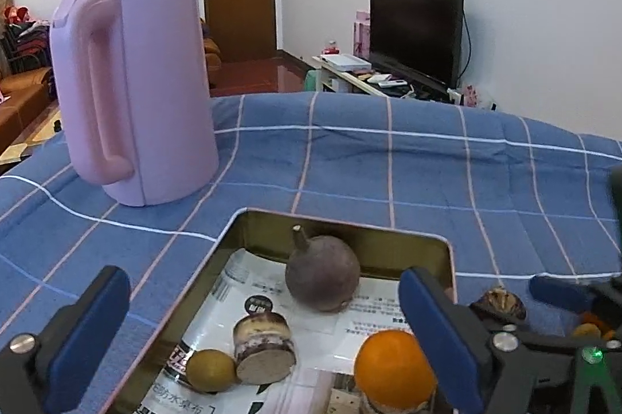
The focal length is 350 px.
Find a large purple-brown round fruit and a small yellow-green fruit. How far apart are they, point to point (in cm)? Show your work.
Large purple-brown round fruit: pixel (323, 272), depth ≈ 19.9 cm
Small yellow-green fruit: pixel (211, 371), depth ≈ 16.0 cm
Difference in the image plane ≈ 7.7 cm
Depth difference = 19.9 - 16.0 = 3.9 cm
Total distance = √(difference in the image plane² + depth difference²) = √(7.7² + 3.9²) = 8.6 cm
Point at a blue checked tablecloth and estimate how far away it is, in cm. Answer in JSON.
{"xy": [387, 159], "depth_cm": 35.8}
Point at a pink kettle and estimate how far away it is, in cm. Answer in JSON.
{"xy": [135, 90], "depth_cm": 28.2}
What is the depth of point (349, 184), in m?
0.35
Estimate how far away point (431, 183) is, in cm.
33.3
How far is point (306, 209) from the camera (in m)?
0.32
